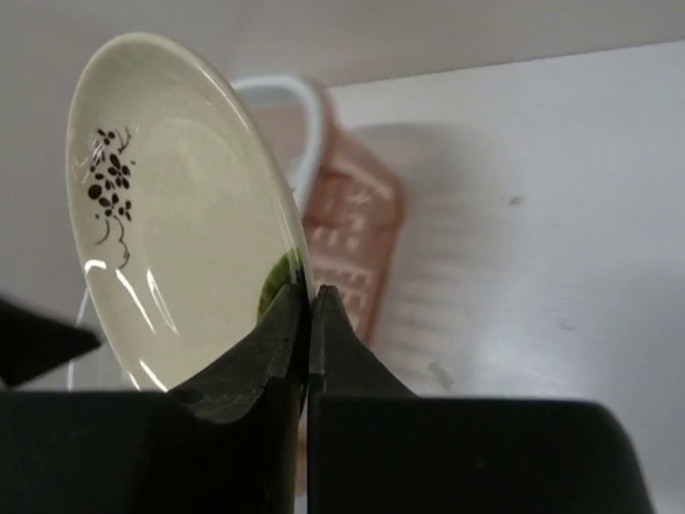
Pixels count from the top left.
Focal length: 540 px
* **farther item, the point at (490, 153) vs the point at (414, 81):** The point at (414, 81).
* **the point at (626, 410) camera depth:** 378 mm.
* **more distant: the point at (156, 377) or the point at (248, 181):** The point at (156, 377).
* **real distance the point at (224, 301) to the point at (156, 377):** 59 mm.
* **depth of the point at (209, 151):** 177 mm.
